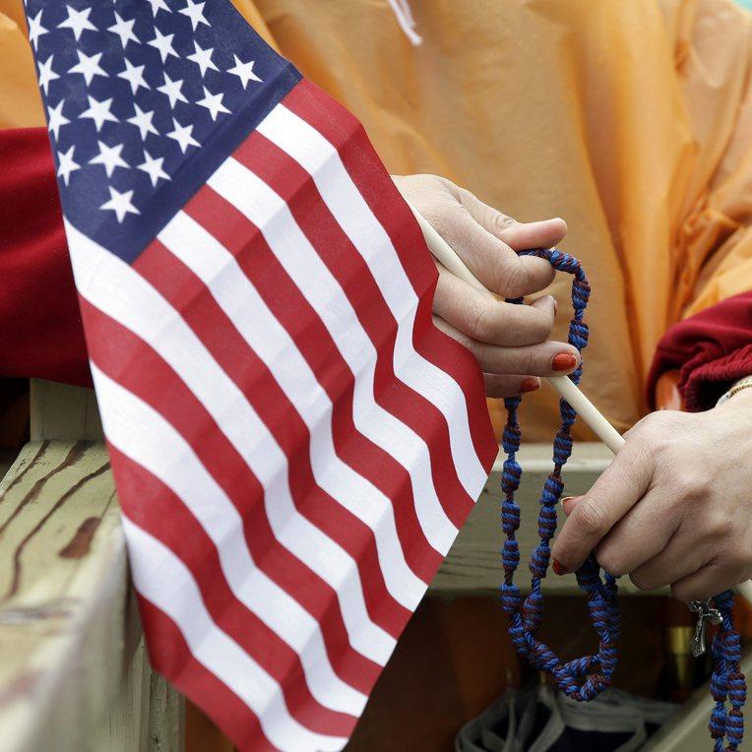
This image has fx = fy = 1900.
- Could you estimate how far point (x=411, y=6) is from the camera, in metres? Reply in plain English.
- Point (x=411, y=6) sits 1.231 metres from the camera.
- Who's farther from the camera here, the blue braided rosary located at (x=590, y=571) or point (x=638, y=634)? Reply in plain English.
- Between the blue braided rosary located at (x=590, y=571) and point (x=638, y=634), the more distant from the lens is point (x=638, y=634).
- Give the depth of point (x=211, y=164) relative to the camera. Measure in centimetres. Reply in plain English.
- The distance from the camera to point (x=211, y=164) is 84.4 centimetres.
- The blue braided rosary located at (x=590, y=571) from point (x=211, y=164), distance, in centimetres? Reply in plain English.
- The segment joining the blue braided rosary located at (x=590, y=571) and point (x=211, y=164) has a length of 29.5 centimetres.
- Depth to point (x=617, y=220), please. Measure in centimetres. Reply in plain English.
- In this image, the depth of point (x=617, y=220) is roughly 128.1 centimetres.
